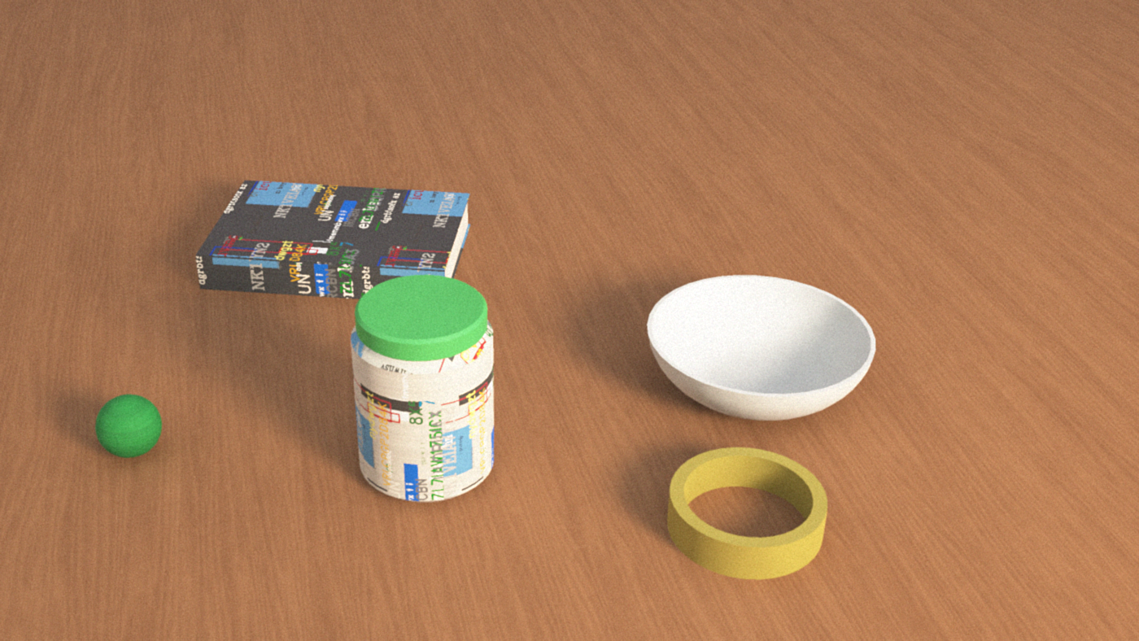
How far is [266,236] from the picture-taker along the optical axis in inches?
41.17

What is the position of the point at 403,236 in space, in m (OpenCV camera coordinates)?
(-0.129, -0.065, 1.051)

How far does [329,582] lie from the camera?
76.3cm

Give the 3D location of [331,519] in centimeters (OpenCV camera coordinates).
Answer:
(-14.2, 11.9, 81.0)

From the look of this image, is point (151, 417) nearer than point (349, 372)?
Yes

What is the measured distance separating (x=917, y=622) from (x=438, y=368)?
11.86 inches

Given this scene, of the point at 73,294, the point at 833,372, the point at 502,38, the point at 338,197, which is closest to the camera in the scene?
the point at 833,372

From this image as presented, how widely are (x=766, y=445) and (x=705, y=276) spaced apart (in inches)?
8.64

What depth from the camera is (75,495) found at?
0.82m

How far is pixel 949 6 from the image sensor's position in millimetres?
1642

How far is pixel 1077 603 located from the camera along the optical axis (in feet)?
2.50

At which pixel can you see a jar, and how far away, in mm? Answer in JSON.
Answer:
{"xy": [424, 387], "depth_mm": 773}

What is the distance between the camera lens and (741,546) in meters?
0.76

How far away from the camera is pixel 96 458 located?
854mm

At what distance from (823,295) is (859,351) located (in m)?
0.06

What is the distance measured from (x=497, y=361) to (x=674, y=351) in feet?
0.41

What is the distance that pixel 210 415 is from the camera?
0.90 meters

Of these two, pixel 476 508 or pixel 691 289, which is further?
pixel 691 289
